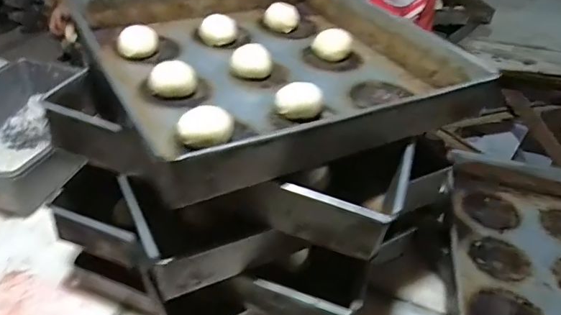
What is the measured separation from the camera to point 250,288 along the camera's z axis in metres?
0.523

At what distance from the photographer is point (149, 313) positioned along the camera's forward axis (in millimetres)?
687

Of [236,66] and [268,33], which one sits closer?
[236,66]

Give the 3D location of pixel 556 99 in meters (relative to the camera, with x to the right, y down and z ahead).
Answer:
(1.032, -0.219, 1.773)

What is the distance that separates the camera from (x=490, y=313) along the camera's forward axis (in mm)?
693

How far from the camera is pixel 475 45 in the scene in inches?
72.04

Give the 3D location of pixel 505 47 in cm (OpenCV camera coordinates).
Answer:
(83.0, -41.1, 172.6)

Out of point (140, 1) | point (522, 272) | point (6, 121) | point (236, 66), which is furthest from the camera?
point (6, 121)

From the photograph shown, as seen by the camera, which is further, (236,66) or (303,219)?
(236,66)

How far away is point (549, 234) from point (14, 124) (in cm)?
116.4

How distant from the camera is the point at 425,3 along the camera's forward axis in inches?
47.83

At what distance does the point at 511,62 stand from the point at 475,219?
1.145 m

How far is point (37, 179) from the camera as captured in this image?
79.1 cm

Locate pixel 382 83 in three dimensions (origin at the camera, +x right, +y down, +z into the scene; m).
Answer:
(0.136, -0.101, 0.615)

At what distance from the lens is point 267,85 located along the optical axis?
580 mm

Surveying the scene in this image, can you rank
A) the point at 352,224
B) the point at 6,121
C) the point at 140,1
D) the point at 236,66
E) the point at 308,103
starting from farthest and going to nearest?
1. the point at 6,121
2. the point at 140,1
3. the point at 236,66
4. the point at 308,103
5. the point at 352,224

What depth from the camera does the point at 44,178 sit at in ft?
2.639

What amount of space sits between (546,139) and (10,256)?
1938 millimetres

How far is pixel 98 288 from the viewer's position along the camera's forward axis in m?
0.708

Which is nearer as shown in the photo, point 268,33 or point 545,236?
point 268,33

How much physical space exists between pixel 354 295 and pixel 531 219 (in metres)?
0.483

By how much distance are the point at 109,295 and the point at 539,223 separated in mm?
751

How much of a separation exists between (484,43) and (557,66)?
258 mm
